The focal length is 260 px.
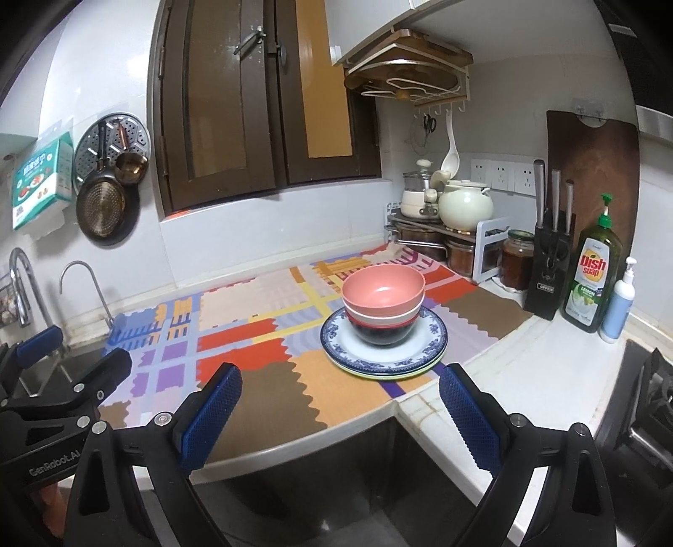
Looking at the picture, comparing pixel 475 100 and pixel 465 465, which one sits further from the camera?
pixel 475 100

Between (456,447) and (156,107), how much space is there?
1.036m

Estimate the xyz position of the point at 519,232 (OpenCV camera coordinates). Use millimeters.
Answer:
(455, -146, 537)

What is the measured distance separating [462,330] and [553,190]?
32.8 cm

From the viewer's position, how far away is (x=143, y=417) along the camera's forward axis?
294 mm

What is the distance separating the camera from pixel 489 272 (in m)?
0.617

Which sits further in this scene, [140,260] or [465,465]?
[140,260]

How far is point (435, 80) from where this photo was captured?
496 mm

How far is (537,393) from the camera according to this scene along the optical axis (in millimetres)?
288

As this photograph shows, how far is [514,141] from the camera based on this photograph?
51.4 cm

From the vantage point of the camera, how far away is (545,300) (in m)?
0.432

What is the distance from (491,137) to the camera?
578 mm

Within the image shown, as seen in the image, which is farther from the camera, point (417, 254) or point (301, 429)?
point (417, 254)

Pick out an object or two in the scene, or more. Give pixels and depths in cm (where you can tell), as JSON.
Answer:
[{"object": "dish soap bottle", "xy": [593, 274]}, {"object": "knife block", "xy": [549, 261], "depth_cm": 40.1}, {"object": "colourful mat", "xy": [261, 337], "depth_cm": 49.8}, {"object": "jar", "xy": [515, 259], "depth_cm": 53.7}, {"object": "pot rack", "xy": [442, 227], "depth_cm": 67.0}, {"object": "pump bottle", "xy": [618, 299]}]

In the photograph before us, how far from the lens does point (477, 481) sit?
201 mm

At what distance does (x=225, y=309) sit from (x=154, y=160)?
1.630ft

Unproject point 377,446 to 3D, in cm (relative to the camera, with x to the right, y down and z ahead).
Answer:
(6.1, 25.7, 36.9)

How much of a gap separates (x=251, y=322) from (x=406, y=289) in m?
0.339
